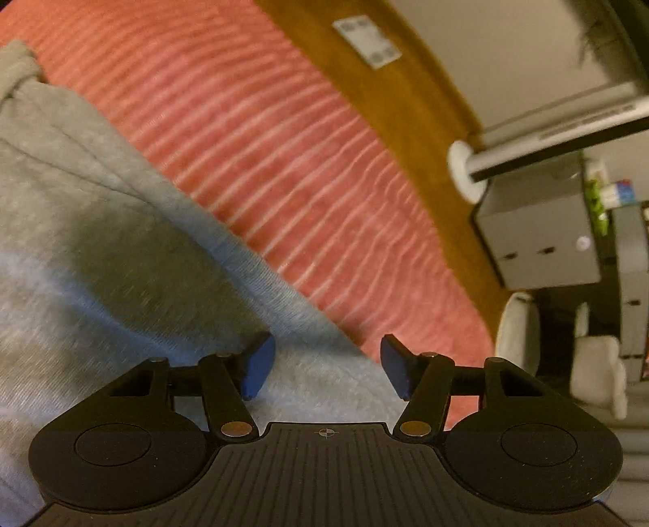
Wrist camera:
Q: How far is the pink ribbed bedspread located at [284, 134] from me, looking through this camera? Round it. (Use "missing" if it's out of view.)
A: About 0.15 m.
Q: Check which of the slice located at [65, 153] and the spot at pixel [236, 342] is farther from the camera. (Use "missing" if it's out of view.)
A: missing
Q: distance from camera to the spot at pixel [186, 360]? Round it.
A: The camera is 0.12 m from the spot at pixel [186, 360].
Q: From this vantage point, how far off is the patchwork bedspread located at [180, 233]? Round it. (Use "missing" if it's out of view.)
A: missing
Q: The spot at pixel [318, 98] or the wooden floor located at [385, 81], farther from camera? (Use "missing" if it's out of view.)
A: My answer is the wooden floor located at [385, 81].
